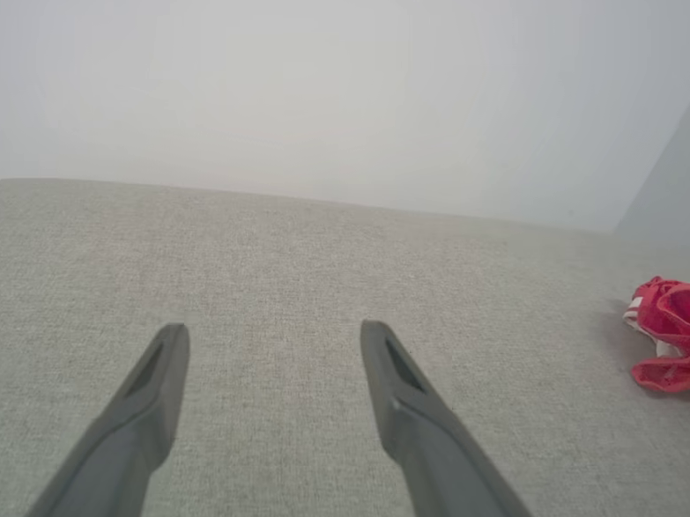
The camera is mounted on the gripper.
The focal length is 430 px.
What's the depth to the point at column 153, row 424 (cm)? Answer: 7.4 cm
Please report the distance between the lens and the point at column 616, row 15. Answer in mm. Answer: 632 mm
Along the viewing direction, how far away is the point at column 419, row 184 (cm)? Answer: 71.6 cm
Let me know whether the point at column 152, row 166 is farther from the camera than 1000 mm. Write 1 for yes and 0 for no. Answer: 0
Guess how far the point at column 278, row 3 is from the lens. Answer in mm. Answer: 540 mm
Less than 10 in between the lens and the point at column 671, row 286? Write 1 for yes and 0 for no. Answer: 0
